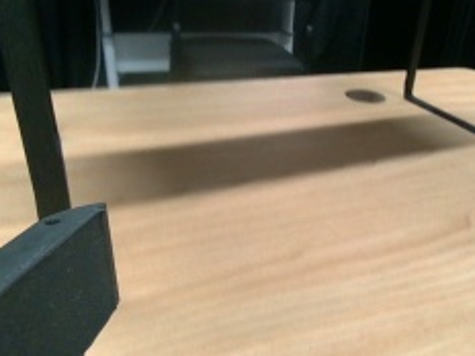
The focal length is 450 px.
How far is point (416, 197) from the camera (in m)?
0.375
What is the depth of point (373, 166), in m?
0.420
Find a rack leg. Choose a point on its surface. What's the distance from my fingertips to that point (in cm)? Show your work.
Where the fingertips would meet: at (324, 218), depth ≈ 11.2 cm
Rack leg: at (33, 91), depth ≈ 19.1 cm
Ahead = object depth - fingertip depth = 19.1 - 11.2 = 7.9 cm
Right of the fingertips ≈ -11.8 cm
Down from the fingertips ≈ -5.0 cm
Distance = √(ahead² + right² + down²) = √(7.9² + (-11.8)² + (-5.0)²) = 15.1 cm
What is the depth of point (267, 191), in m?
0.360
